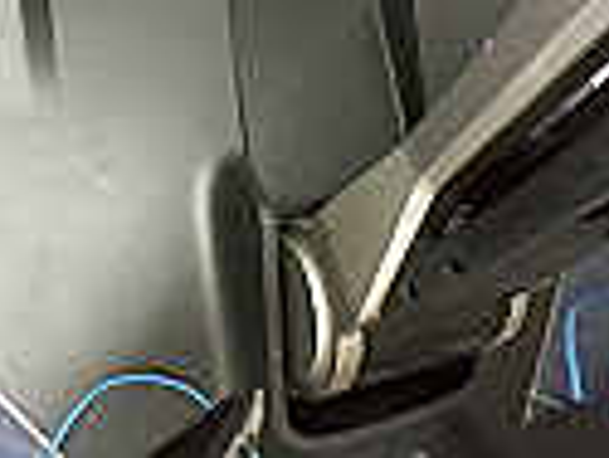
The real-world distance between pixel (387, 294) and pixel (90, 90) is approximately 235 mm.
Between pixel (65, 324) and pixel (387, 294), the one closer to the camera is pixel (387, 294).
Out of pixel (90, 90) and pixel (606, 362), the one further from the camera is pixel (606, 362).
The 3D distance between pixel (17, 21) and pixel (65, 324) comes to 193 mm.
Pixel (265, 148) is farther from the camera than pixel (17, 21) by 95 mm.
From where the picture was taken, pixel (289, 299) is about 299 mm away.
